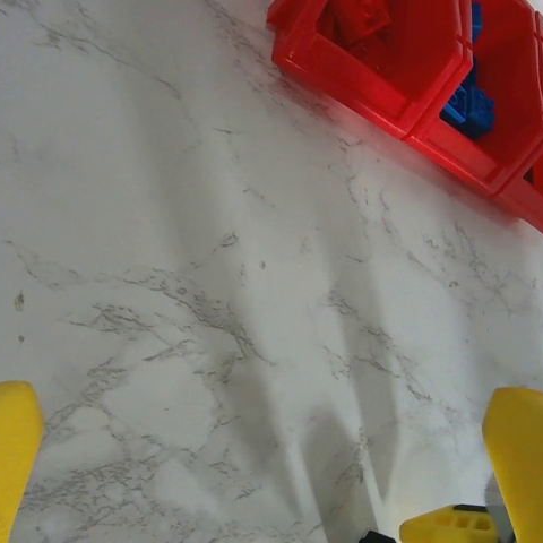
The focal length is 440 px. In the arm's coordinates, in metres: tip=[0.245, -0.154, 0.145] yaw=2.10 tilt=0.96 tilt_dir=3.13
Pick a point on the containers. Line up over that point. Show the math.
Containers: pixel (429, 113)
Spot straight below the gripper: (89, 394)
Gap right in the image ≈ 0.209 m
Gap up in the image ≈ 0.201 m
Image right, in the arm's axes = (cos(yaw), sin(yaw)) = (cos(2.10), sin(2.10)) = (-0.505, 0.863)
Image up, in the arm's axes = (-sin(yaw), cos(yaw)) = (-0.863, -0.505)
Move = gap right · image right + gap up · image up = 0.209 · (-0.505, 0.863) + 0.201 · (-0.863, -0.505) = (-0.279, 0.079) m
Goal = tip + move = (0.245, -0.154) + (-0.279, 0.079) = (-0.034, -0.075) m
Length of the move = √((-0.279)² + 0.079²) = 0.290 m
Lined up before moving (within 0.02 m)? 0.290 ≥ 0.02, so no
